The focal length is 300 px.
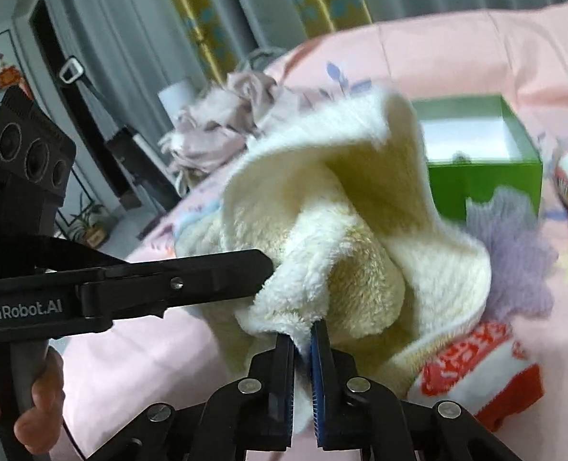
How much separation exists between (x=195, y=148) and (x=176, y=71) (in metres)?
0.90

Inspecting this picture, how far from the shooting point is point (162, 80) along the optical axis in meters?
1.24

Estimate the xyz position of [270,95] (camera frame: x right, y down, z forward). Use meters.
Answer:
(-0.031, -0.296, 0.597)

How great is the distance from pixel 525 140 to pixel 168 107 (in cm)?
122.1

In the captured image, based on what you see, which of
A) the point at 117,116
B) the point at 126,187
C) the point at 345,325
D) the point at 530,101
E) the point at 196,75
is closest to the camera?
the point at 345,325

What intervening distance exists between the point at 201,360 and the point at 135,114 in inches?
64.65

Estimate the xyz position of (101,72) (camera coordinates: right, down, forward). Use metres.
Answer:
(-1.076, -0.945, 1.313)

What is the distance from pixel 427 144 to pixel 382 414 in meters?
0.39

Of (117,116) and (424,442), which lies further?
(117,116)

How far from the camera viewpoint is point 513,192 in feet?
0.54

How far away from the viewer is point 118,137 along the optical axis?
3.789 ft

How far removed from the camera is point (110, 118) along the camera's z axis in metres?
1.46

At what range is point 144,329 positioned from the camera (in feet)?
0.92

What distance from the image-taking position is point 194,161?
2.012 ft

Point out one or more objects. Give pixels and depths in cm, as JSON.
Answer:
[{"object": "red-white sock", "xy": [480, 368], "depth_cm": 10.1}]

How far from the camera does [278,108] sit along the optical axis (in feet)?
1.92

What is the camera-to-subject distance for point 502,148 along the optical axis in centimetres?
29.5

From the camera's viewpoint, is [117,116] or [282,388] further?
[117,116]
